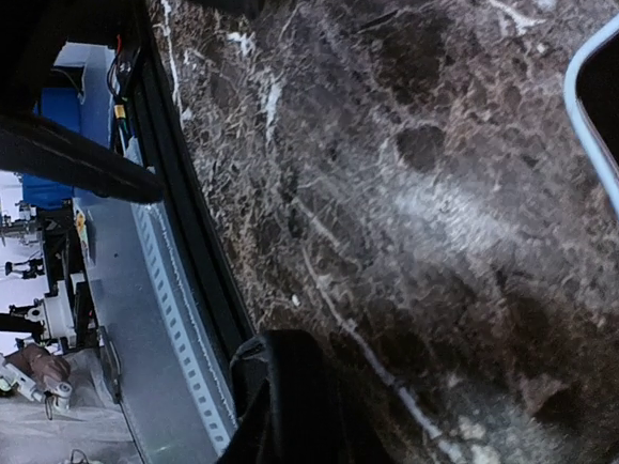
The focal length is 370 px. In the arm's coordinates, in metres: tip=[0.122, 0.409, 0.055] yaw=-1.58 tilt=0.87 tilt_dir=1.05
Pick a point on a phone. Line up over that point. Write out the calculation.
Phone: pixel (609, 89)
Where the gripper would land: (392, 346)
Gap right in the image ≈ 0.068 m
Gap up in the image ≈ 0.080 m
Image right, in the arm's axes = (cos(yaw), sin(yaw)) = (cos(-1.58), sin(-1.58)) = (-0.009, -1.000)
Image up, in the arm's axes = (-sin(yaw), cos(yaw)) = (1.000, -0.009)
Move = gap right × image right + gap up × image up = 0.068 × (-0.009, -1.000) + 0.080 × (1.000, -0.009) = (0.079, -0.069) m
Target = tip + move = (0.122, 0.409) + (0.079, -0.069) = (0.201, 0.340) m
Length of the move = √(0.079² + (-0.069)²) = 0.105 m
Lined up before moving (within 0.02 m)? 0.105 ≥ 0.02, so no
